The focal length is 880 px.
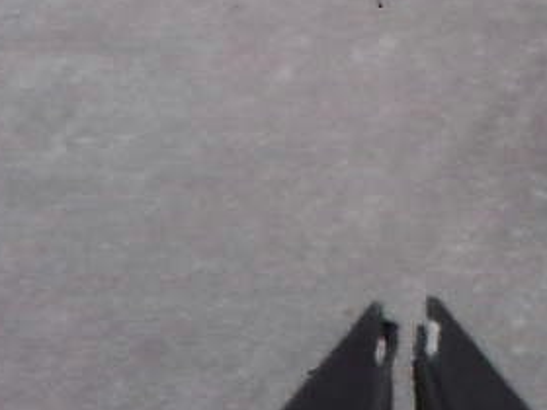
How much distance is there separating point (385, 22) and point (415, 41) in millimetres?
27

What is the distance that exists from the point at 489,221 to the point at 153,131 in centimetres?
15.0

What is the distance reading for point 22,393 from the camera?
0.280 metres

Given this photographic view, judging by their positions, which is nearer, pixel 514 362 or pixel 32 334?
pixel 514 362

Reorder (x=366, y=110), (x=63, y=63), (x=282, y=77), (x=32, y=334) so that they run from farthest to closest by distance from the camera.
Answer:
1. (x=63, y=63)
2. (x=282, y=77)
3. (x=366, y=110)
4. (x=32, y=334)

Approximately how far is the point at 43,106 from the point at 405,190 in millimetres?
172

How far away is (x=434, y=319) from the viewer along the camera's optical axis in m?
0.123

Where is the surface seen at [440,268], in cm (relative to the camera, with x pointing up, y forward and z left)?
(-2.2, 29.6, -5.6)

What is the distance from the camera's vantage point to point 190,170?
35.8 centimetres

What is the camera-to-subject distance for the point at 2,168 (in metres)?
0.374

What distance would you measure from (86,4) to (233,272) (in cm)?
23.8

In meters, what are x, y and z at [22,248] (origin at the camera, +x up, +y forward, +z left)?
(-0.015, 0.332, 0.087)

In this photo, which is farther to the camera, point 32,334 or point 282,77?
point 282,77

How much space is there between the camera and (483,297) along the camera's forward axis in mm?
283

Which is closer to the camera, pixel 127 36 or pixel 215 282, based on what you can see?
pixel 215 282

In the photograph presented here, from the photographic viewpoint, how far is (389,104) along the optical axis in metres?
0.378

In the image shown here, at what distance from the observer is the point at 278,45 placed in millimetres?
431

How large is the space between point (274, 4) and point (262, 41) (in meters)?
0.043

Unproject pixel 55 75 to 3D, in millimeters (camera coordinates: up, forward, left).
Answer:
(61, 430, 101)

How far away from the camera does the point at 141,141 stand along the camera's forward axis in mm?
377

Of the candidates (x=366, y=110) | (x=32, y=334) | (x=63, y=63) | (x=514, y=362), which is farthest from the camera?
(x=63, y=63)

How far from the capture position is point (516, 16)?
16.86 inches
